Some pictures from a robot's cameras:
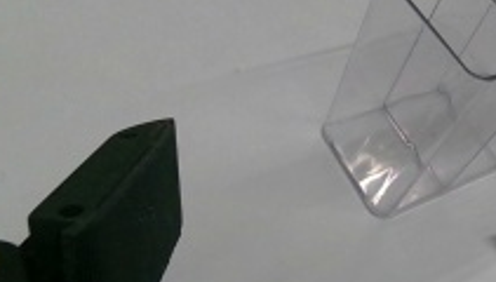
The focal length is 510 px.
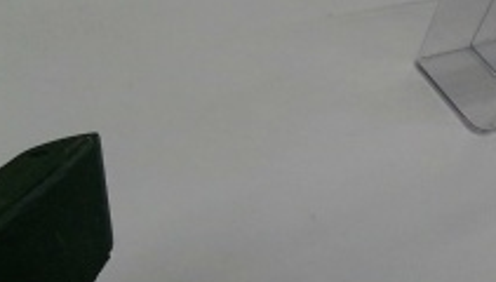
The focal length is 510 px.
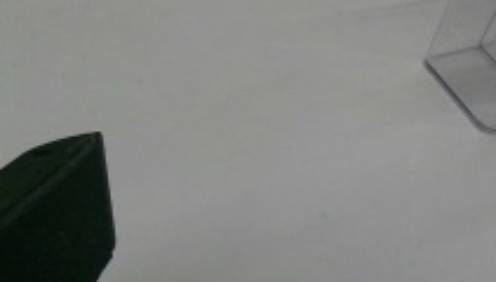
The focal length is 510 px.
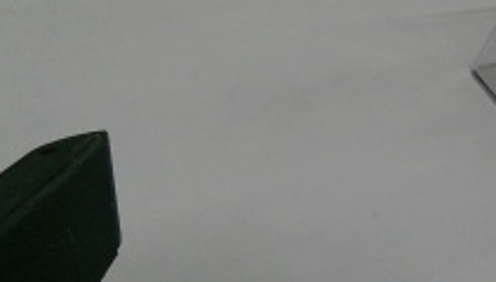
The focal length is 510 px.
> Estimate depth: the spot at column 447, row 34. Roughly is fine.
Estimated at 29 centimetres.
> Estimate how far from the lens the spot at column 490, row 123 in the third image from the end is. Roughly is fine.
It's about 24 centimetres away.
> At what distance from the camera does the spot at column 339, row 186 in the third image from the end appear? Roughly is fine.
About 21 centimetres from the camera.
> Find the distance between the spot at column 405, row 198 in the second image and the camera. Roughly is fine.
The spot at column 405, row 198 in the second image sits about 21 centimetres away.
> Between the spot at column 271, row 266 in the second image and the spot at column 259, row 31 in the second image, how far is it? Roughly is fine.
Looks like 14 centimetres.
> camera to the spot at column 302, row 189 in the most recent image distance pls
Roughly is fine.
Depth: 21 centimetres.
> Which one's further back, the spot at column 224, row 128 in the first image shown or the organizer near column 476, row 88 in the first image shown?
It's the spot at column 224, row 128 in the first image shown.
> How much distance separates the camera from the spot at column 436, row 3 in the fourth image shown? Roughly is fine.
Looks like 31 centimetres.
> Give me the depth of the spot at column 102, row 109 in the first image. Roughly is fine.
The spot at column 102, row 109 in the first image sits about 26 centimetres away.
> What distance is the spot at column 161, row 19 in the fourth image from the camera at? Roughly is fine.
It's roughly 27 centimetres from the lens.
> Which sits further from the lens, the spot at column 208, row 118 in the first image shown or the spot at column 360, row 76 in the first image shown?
The spot at column 208, row 118 in the first image shown is the farther one.
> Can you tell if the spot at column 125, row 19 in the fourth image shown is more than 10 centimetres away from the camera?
yes
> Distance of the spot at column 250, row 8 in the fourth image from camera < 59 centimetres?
yes
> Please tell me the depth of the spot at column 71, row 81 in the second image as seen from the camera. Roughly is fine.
About 24 centimetres from the camera.
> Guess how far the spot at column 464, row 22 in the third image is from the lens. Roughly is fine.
The spot at column 464, row 22 in the third image sits about 24 centimetres away.
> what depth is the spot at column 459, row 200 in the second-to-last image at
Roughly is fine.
Approximately 21 centimetres.
